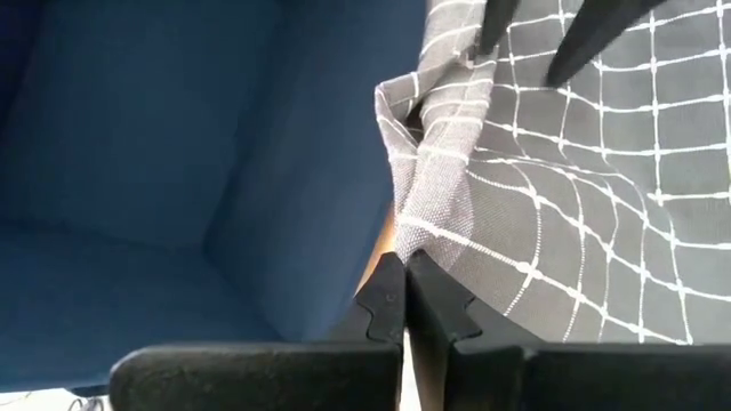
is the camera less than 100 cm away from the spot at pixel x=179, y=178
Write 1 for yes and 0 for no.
1
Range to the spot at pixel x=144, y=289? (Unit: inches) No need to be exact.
About 13 in.
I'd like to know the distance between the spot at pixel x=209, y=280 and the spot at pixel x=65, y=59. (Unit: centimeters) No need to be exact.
About 27 cm.
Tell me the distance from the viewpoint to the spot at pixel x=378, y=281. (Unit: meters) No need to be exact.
About 0.08 m.
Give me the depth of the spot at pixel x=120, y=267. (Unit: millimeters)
About 360 mm.
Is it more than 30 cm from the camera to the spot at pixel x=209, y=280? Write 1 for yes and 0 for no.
1
